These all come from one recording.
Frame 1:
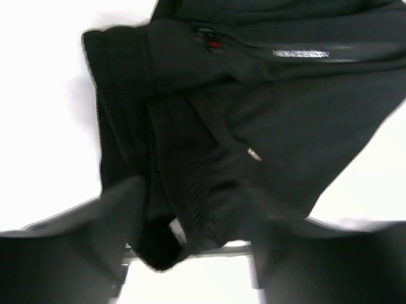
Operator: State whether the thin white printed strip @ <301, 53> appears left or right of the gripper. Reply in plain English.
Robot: Right, that's it.
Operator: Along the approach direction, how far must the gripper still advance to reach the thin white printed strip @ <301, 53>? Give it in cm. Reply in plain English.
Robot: Looks like 9.0 cm.
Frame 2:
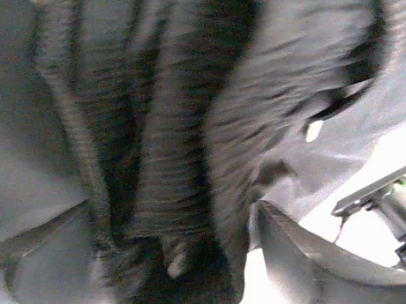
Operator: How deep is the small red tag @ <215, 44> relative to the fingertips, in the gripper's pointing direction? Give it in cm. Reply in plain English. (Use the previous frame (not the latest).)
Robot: The small red tag @ <215, 44> is 7.9 cm ahead.
